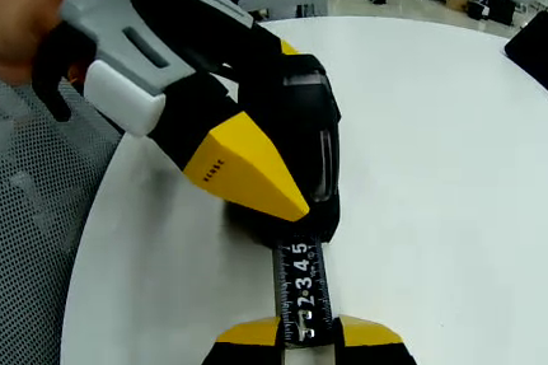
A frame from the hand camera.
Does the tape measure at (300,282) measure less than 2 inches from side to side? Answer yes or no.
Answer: yes
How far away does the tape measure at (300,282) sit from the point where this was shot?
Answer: 4.7 inches
